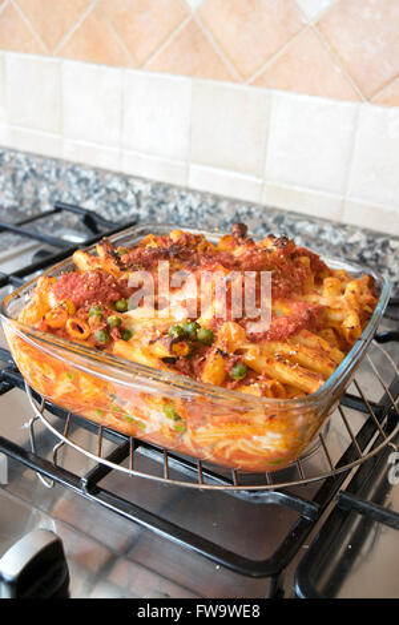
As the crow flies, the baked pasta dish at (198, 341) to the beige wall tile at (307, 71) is 396 millimetres.
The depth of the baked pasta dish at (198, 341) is 790 millimetres.
